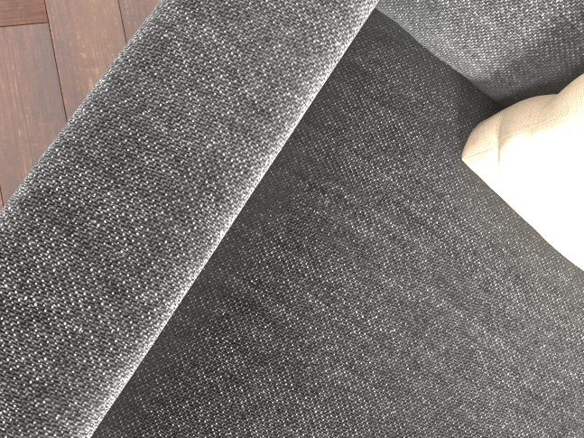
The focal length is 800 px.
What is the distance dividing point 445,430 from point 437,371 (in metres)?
0.08

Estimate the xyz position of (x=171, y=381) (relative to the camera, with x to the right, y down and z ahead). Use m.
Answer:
(-0.16, 0.22, 1.06)

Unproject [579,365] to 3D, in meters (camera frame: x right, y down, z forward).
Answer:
(0.44, 0.22, 1.25)

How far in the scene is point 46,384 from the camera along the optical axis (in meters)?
0.75

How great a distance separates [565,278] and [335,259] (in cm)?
38

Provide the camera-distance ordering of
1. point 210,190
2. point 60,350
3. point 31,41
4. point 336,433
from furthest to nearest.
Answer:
point 31,41 > point 336,433 > point 210,190 > point 60,350

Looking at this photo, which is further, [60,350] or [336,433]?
[336,433]

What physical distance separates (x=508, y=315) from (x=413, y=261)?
17 centimetres

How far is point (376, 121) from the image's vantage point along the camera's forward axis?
1.21 meters

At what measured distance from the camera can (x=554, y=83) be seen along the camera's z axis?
1157 mm

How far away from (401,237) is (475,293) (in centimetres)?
14

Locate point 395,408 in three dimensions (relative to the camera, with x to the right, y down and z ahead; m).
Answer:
(0.15, 0.27, 1.14)

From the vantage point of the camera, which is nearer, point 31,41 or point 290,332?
point 290,332

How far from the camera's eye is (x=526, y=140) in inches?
43.9

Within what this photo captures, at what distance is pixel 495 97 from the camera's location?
125 cm

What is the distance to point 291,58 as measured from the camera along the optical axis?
0.88 metres

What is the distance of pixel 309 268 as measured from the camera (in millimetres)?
1134

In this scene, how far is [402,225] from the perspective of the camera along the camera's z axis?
1.19 m

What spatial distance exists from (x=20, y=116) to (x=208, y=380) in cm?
64

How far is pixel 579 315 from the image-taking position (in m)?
1.26

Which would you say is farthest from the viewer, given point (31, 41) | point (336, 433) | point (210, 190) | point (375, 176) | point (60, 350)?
point (31, 41)

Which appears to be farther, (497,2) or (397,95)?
(397,95)

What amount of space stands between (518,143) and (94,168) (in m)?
0.61
